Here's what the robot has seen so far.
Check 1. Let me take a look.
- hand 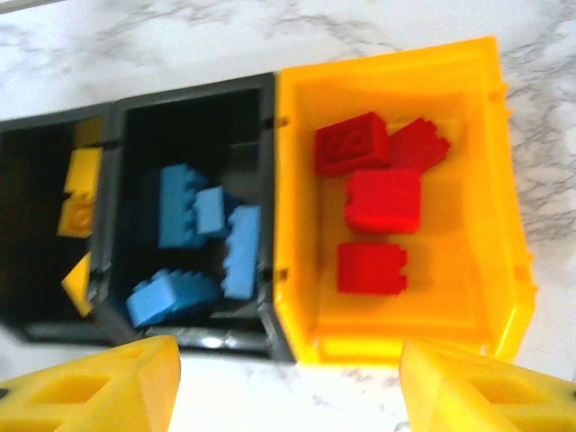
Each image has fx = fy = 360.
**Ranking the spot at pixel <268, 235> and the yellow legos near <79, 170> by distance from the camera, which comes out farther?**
The yellow legos near <79, 170>

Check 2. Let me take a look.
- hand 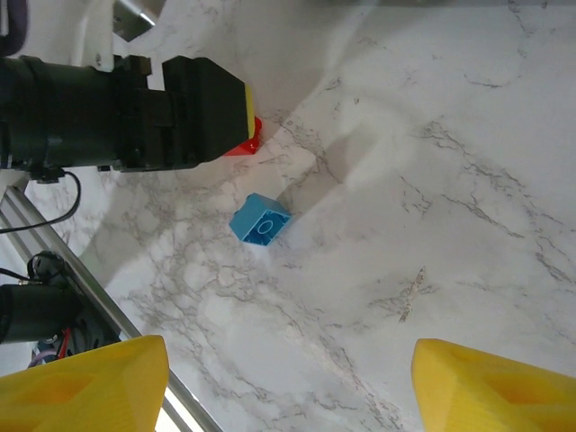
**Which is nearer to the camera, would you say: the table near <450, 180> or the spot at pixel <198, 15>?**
The table near <450, 180>

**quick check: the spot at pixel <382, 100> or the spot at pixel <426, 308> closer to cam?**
The spot at pixel <426, 308>

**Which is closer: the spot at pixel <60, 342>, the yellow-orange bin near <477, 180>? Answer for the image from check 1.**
The yellow-orange bin near <477, 180>

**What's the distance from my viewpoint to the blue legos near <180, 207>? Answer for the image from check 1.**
Approx. 270 mm

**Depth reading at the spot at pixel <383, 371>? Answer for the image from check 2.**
Approx. 212 mm

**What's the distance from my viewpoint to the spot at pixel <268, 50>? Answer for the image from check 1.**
Approx. 314 mm

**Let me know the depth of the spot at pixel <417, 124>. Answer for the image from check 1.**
Approx. 245 mm

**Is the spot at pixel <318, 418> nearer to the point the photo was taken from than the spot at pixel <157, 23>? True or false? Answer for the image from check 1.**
True

